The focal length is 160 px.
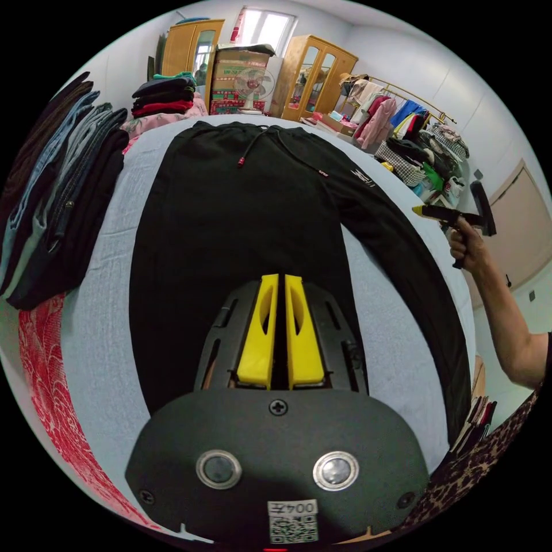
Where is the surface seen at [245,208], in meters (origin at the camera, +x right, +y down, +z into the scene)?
(-0.039, -0.088, 0.182)

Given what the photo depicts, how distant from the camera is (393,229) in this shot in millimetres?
246

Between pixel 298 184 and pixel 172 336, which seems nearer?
pixel 172 336

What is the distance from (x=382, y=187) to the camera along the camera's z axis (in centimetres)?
32.7

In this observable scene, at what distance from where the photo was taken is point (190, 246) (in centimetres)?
14.9

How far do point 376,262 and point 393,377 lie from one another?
0.157 m

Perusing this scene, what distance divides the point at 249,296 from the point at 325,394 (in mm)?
70

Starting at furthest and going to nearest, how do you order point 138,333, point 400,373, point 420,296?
point 420,296 → point 400,373 → point 138,333

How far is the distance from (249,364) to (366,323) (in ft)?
0.502

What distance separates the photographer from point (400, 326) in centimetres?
17.6

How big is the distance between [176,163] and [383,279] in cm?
36.4

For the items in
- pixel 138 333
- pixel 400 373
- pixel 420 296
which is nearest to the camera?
pixel 138 333

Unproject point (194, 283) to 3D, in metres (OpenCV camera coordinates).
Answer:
(-0.077, 0.002, 0.139)

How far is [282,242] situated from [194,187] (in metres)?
0.142

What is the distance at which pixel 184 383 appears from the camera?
0.106 m

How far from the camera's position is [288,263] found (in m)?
0.167

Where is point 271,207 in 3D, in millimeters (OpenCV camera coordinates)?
(-8, -92, 190)

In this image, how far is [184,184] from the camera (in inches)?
6.97

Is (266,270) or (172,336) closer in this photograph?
(172,336)

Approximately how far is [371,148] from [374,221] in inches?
77.83

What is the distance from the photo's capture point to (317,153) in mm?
282

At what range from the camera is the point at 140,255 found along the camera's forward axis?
0.135 m
